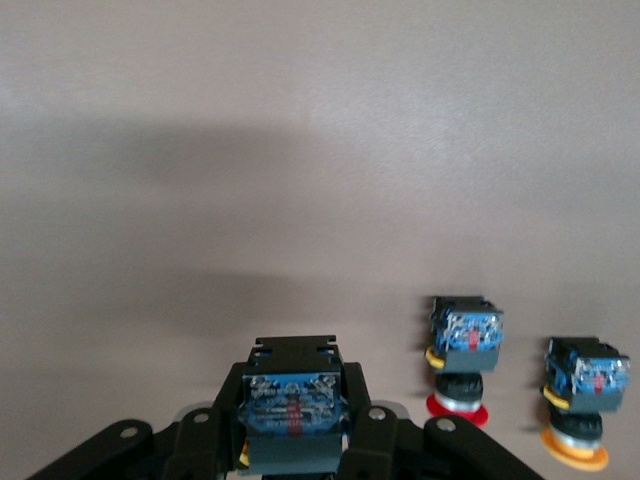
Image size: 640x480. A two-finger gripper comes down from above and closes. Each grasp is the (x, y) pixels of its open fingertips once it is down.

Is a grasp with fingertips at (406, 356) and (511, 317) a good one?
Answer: Yes

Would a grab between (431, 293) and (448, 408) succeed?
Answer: Yes

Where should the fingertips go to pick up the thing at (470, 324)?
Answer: [[387, 354], [514, 359]]

